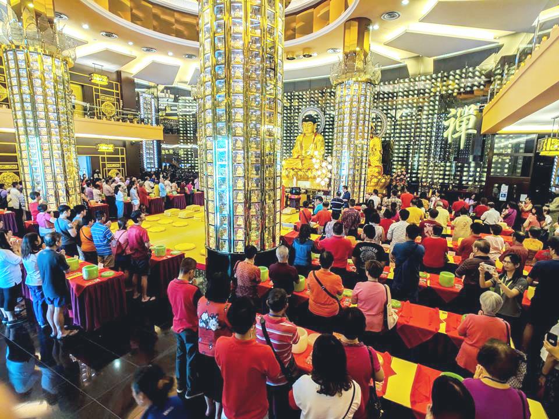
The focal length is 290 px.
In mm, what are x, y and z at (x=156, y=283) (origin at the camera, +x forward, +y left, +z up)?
(5020, 2097, -1270)

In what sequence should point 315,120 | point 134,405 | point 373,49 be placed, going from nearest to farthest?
point 134,405
point 373,49
point 315,120

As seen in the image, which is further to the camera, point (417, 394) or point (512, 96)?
point (512, 96)

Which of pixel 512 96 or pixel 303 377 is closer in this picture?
pixel 303 377

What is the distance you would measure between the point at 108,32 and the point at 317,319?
13.2 m

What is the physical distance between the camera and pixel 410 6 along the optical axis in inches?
357

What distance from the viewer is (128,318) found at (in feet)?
14.6

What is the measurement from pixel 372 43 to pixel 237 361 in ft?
47.0

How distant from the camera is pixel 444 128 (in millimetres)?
13703

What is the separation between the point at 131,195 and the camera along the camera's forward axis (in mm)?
10484

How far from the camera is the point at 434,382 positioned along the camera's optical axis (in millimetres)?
1496

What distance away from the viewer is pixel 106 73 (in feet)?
55.7

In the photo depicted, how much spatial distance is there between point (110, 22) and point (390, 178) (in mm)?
13158

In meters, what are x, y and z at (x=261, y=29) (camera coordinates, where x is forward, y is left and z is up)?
(4.91, 0.31, 3.01)

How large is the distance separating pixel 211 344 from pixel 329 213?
15.9 ft

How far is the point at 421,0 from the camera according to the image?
877 centimetres

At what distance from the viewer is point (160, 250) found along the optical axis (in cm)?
515

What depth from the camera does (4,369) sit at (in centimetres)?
337

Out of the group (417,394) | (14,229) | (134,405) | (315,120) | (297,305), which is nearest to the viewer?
(417,394)

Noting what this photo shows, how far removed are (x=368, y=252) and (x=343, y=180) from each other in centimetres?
765

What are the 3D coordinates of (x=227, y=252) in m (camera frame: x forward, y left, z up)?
(5.38, 0.95, -0.80)

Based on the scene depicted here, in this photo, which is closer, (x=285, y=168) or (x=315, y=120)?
(x=285, y=168)

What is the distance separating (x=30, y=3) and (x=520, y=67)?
11.7 metres
